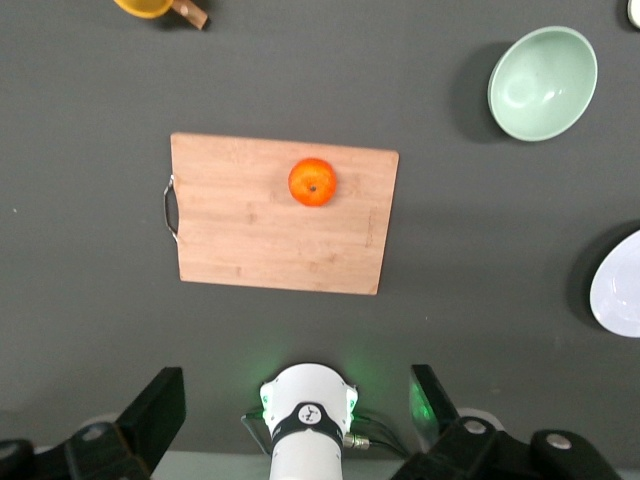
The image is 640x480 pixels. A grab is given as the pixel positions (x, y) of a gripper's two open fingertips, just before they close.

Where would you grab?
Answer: [[533, 72], [544, 17]]

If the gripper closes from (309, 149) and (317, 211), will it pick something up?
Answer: Yes

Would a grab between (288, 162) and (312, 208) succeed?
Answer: Yes

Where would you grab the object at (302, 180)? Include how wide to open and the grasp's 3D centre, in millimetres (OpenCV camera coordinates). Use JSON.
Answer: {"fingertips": [[282, 179], [341, 183]], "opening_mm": 84, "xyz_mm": [-15, -89, 551]}

